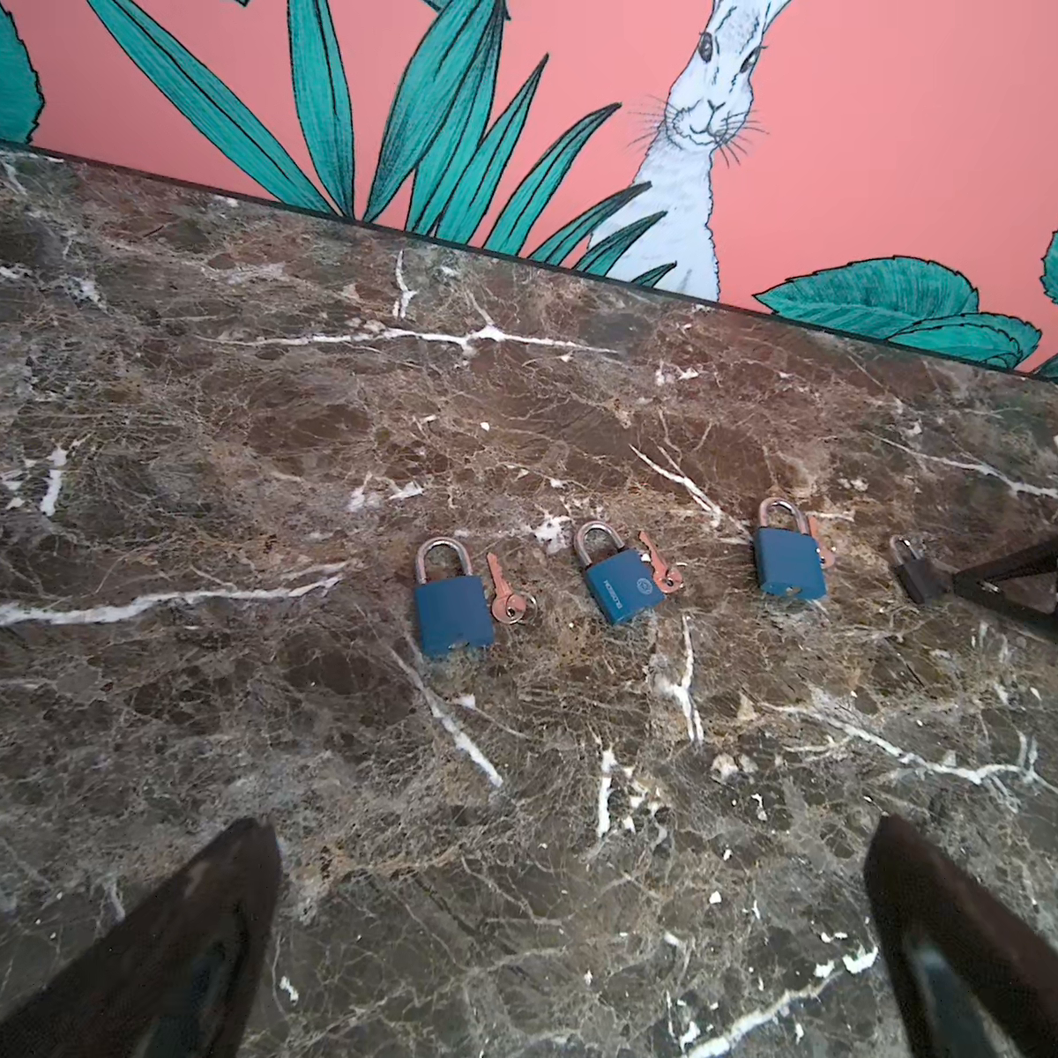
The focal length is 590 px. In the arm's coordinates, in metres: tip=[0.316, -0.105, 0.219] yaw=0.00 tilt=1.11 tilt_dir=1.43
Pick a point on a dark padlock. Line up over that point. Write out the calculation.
Dark padlock: pixel (454, 619)
Going straight down, the gripper lands at: (430, 927)
Error right in the image: about -0.006 m (measured in the arm's xy plane; from this camera angle, the point appears right of the landing spot)
Error up in the image: about 0.127 m
Image right, in the arm's axes = (cos(yaw), sin(yaw)) = (cos(0.00), sin(0.00)) = (1.000, 0.000)
Image up, in the arm's axes = (-sin(yaw), cos(yaw)) = (0.000, 1.000)
Move = error right * image right + error up * image up = -0.006 * (1.000, 0.000) + 0.127 * (0.000, 1.000) = (-0.006, 0.127) m
Target = tip + move = (0.316, -0.105) + (-0.006, 0.127) = (0.310, 0.022) m
Length of the move = sqrt((-0.006)^2 + 0.127^2) = 0.127 m
Lined up to begin with (within 0.02 m)? 0.127 >= 0.02, so no
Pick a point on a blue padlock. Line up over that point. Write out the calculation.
Blue padlock: pixel (624, 582)
Going straight down, the gripper lands at: (430, 927)
Error right in the image: about 0.090 m
Error up in the image: about 0.160 m
Image right, in the arm's axes = (cos(yaw), sin(yaw)) = (cos(0.00), sin(0.00)) = (1.000, 0.000)
Image up, in the arm's axes = (-sin(yaw), cos(yaw)) = (0.000, 1.000)
Move = error right * image right + error up * image up = 0.090 * (1.000, 0.000) + 0.160 * (0.000, 1.000) = (0.090, 0.160) m
Target = tip + move = (0.316, -0.105) + (0.090, 0.160) = (0.406, 0.055) m
Length of the move = sqrt(0.090^2 + 0.160^2) = 0.184 m
Lined up to begin with (within 0.02 m)? 0.184 >= 0.02, so no
